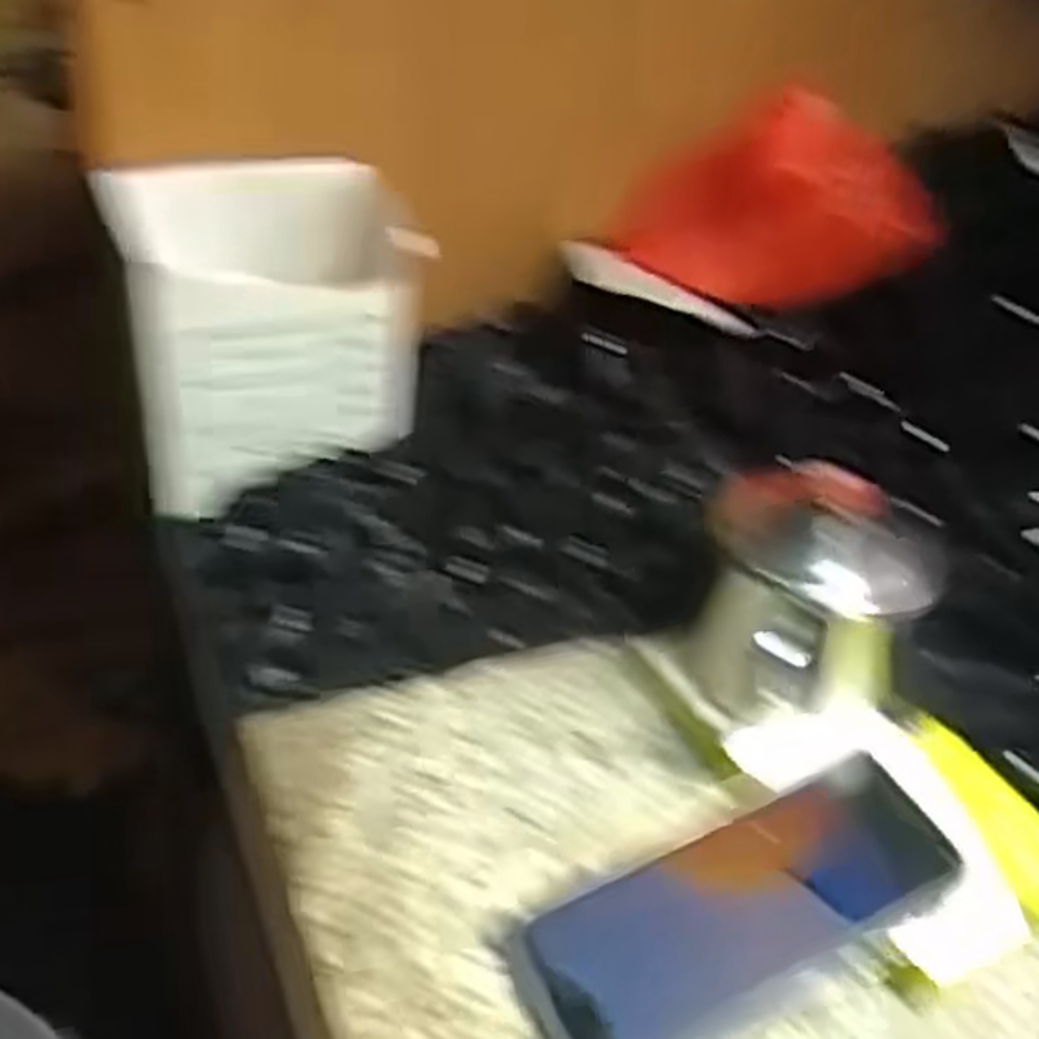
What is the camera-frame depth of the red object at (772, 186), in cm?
60.3
